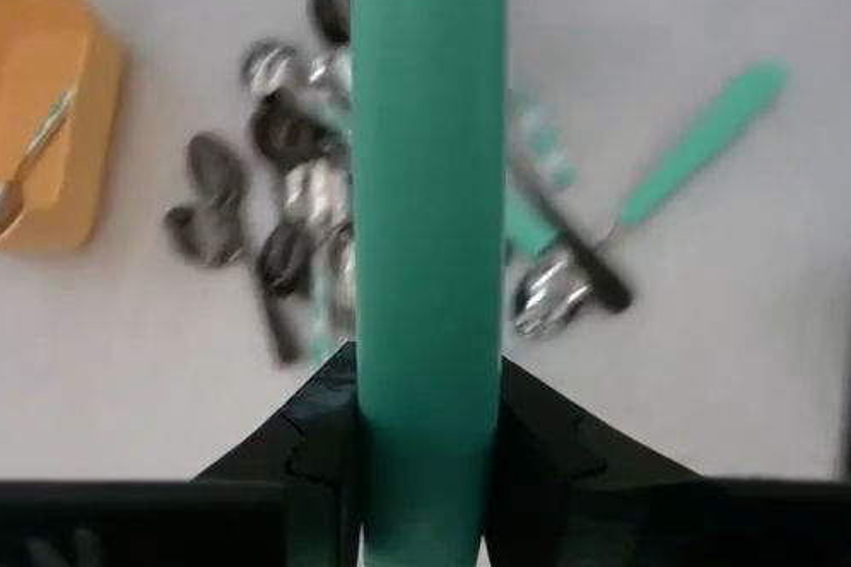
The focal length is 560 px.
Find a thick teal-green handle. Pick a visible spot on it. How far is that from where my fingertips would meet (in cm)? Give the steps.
Where the fingertips would meet: pixel (404, 375), depth ~ 11.0 cm
Thick teal-green handle: pixel (426, 222), depth ~ 6.9 cm
Forward = object depth - fingertip depth = 6.9 - 11.0 = -4.1 cm
Right of the fingertips ~ -0.1 cm
Down from the fingertips ~ -2.6 cm
Distance = sqrt(forward**2 + right**2 + down**2) = sqrt((-4.1)**2 + (-0.1)**2 + (-2.6)**2) = 4.9 cm
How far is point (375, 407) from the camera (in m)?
0.076
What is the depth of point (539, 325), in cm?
30.1
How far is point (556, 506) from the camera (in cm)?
5.9
